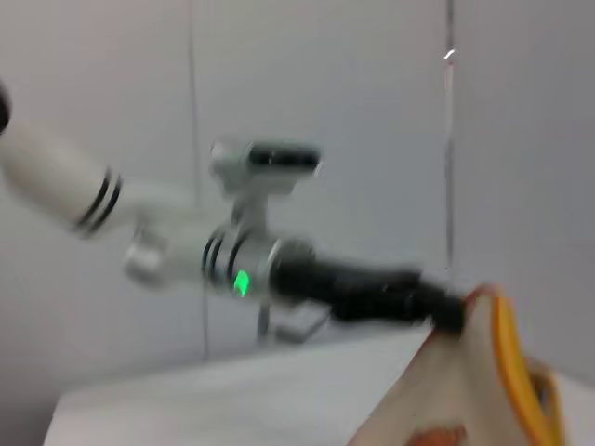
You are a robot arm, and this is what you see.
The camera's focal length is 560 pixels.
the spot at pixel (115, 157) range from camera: 78.5 centimeters.
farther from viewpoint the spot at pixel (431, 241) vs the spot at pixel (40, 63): The spot at pixel (431, 241).
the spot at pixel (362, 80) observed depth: 88.5 centimeters.
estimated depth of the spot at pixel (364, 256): 92.3 centimeters.
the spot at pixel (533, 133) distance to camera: 81.9 centimeters.
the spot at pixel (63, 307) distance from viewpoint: 78.2 centimeters.
